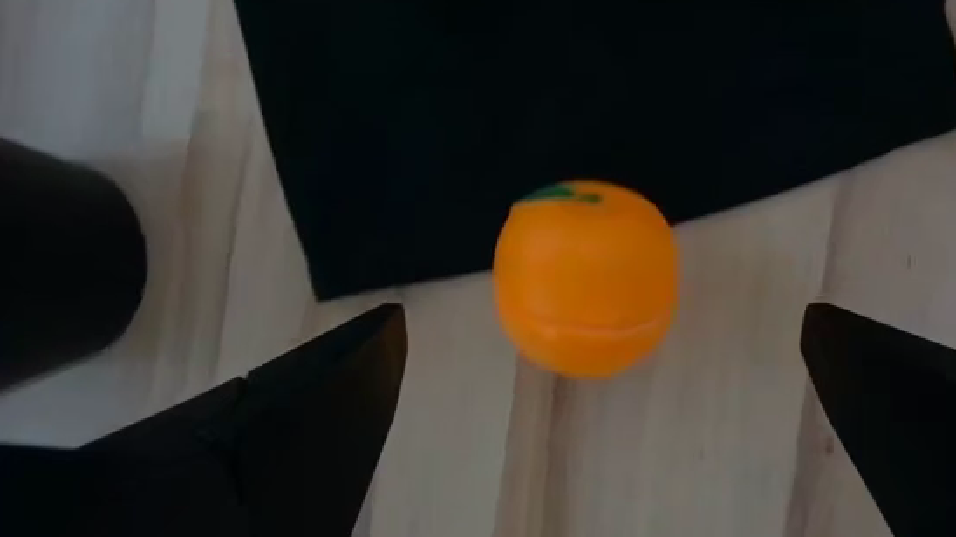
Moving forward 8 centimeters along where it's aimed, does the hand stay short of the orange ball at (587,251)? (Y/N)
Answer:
N
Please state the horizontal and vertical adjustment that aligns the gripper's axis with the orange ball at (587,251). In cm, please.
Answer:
left: 0.3 centimeters / up: 0.3 centimeters
